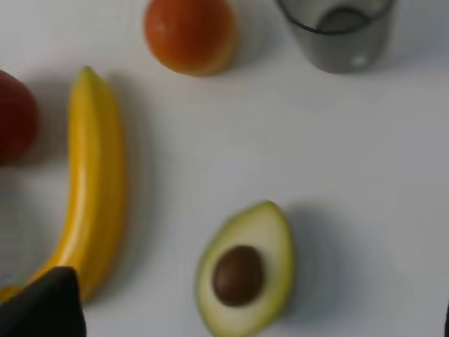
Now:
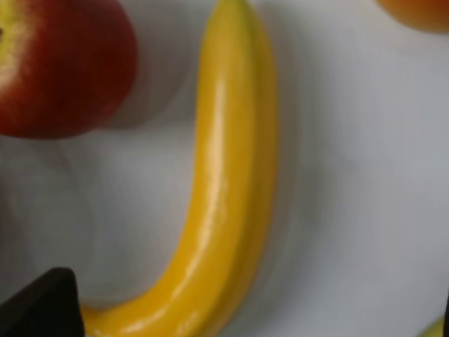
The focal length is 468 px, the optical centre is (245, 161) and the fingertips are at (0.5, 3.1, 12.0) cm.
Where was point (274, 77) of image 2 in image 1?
[114, 112]
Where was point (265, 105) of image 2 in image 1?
[106, 128]
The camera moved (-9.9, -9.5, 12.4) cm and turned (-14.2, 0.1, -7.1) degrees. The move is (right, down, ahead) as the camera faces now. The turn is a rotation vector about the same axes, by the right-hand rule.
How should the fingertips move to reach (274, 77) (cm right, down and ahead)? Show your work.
Match in image 1: (114, 112)
Lens distortion: small
Without the rotation = (114, 112) rotated by (14.2, -0.1, 7.1) degrees = (120, -28)
Disparity in x = 120 - 274 = -154 px
Pixels from centre = 120 - 245 = -125 px
Depth = (focal length · move right - pixels from centre · move ahead) / disparity = (468 · (-9.9) - (-125) · 12.4) / (-154) = (-4633.2 - (-1550)) / (-154) = -3083.2 / (-154) = 20.0 cm
Right of the camera = (x - centre x) · depth / focal length = (274 - 245) · 20.0 / 468 = 1.2 cm
Down from the camera = (y - centre y) · depth / focal length = (77 - 161) · 20.0 / 468 = -3.6 cm
From the fingertips = (right, down, depth) - fingertips = (1.2, -3.6, 20.0) - (0.5, 3.1, 12.0) = (0.7, -6.7, 8.0) cm
Between the fingers? no
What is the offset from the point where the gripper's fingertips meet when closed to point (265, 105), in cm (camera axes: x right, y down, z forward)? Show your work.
Match in image 1: (106, 128)
Lens distortion: small
Without the rotation = (106, 128) rotated by (14.2, -0.1, 7.1) degrees = (110, -11)
Disparity in x = 110 - 265 = -155 px
Pixels from centre = 110 - 245 = -135 px
Depth = (focal length · move right - pixels from centre · move ahead) / disparity = (468 · (-9.9) - (-135) · 12.4) / (-155) = (-4633.2 - (-1674)) / (-155) = -2959.2 / (-155) = 19.1 cm
Right of the camera = (x - centre x) · depth / focal length = (265 - 245) · 19.1 / 468 = 0.8 cm
Down from the camera = (y - centre y) · depth / focal length = (105 - 161) · 19.1 / 468 = -2.3 cm
From the fingertips = (right, down, depth) - fingertips = (0.8, -2.3, 19.1) - (0.5, 3.1, 12.0) = (0.3, -5.4, 7.1) cm
Between the fingers? no
